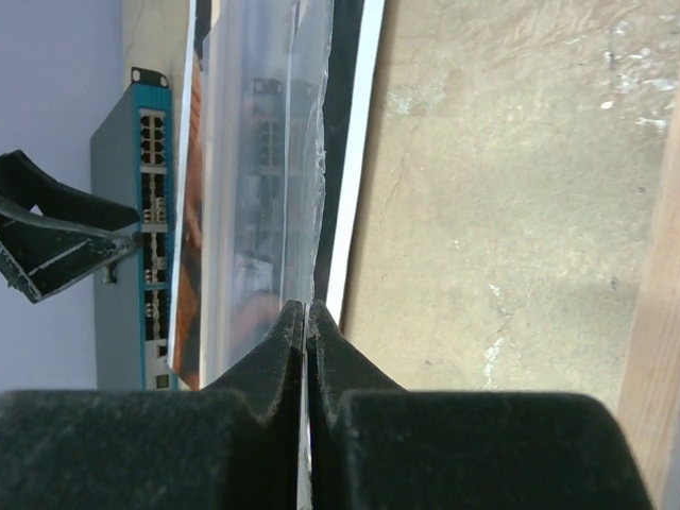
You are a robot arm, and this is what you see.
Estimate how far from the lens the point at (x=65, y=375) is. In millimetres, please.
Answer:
714 mm
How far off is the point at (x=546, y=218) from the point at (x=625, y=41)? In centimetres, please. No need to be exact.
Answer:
6 cm
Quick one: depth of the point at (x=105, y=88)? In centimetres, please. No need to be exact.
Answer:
76 cm
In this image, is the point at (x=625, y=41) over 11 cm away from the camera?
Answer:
yes
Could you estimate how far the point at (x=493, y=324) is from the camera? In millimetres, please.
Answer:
198 mm
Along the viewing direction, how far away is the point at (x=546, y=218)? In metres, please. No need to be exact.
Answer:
0.18 m
